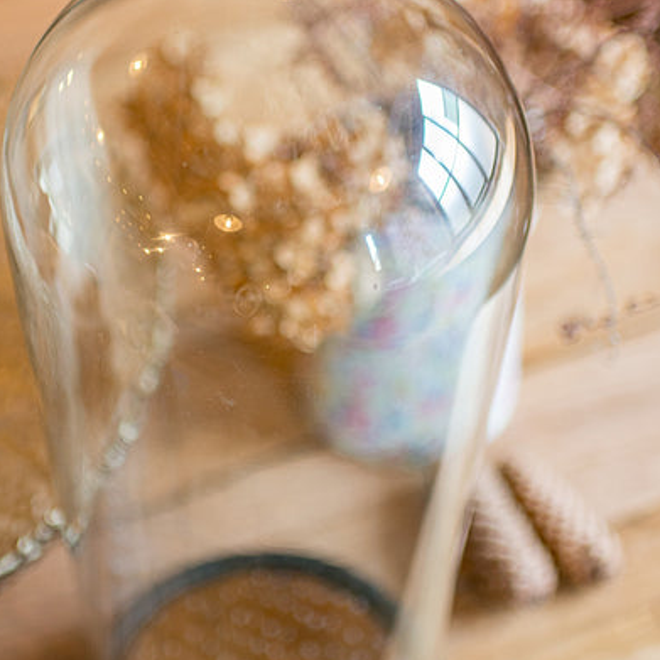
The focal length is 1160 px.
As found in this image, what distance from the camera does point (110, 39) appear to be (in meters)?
0.42

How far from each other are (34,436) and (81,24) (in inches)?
10.0

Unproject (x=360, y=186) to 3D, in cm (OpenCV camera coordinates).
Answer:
(1, -6, 47)

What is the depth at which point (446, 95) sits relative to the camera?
0.39 meters

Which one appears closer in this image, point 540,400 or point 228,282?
point 228,282

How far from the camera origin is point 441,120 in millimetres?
386

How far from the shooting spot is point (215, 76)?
493 millimetres

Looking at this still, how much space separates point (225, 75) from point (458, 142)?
170mm

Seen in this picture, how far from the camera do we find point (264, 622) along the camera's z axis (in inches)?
23.3

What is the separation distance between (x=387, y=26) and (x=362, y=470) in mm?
267

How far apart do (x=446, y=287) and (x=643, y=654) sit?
0.30m

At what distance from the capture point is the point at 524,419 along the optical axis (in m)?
0.71

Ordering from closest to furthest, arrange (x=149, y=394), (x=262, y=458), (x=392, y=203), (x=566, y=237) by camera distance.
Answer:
1. (x=392, y=203)
2. (x=149, y=394)
3. (x=262, y=458)
4. (x=566, y=237)

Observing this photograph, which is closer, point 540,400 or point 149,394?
point 149,394

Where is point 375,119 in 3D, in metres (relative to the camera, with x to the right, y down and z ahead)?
(0.02, -0.09, 0.48)

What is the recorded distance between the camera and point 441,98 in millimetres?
390

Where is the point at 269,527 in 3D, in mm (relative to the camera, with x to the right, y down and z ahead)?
(-34, 110, 639)

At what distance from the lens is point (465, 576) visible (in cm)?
63

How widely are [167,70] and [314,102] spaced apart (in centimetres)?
12

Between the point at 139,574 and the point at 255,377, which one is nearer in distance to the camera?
the point at 255,377

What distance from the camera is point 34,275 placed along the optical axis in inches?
16.5

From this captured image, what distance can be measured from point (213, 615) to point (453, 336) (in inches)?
8.4

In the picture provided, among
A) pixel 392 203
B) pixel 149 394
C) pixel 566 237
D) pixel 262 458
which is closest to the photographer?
pixel 392 203
